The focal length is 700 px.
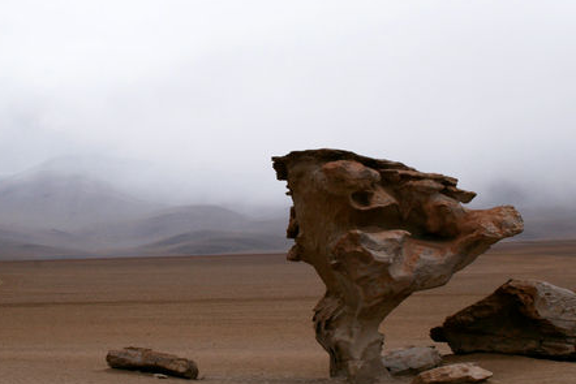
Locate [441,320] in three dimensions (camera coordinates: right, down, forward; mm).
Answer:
(4988, 4207, 22933)

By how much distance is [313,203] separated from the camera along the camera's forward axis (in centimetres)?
1205

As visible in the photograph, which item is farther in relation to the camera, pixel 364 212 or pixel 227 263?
pixel 227 263

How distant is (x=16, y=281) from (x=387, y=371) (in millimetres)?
39549

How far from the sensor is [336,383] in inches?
471

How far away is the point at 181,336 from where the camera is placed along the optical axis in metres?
20.9

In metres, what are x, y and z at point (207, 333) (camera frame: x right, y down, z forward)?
(-2.45, 4.34, 21.39)

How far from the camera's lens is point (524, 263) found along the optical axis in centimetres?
5144

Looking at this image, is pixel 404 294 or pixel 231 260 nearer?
pixel 404 294

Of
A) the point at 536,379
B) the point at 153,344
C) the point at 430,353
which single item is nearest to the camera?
the point at 536,379

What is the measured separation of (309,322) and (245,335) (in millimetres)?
3134

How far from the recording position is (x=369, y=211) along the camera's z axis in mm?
11852

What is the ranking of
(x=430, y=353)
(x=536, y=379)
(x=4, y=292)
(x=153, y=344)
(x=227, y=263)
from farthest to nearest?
1. (x=227, y=263)
2. (x=4, y=292)
3. (x=153, y=344)
4. (x=430, y=353)
5. (x=536, y=379)

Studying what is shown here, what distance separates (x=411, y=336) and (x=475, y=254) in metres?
8.14

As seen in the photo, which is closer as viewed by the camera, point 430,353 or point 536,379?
point 536,379

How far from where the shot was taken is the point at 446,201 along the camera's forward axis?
39.8 feet

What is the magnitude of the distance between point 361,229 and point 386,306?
1.39 metres

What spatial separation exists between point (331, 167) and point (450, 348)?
6.56 meters

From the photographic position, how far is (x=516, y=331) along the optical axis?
43.6 feet

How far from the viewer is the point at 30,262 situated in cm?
7165

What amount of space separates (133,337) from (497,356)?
38.0ft

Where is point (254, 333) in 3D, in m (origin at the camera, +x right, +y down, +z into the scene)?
(-1.00, 4.27, 21.09)

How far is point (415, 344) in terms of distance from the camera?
707 inches
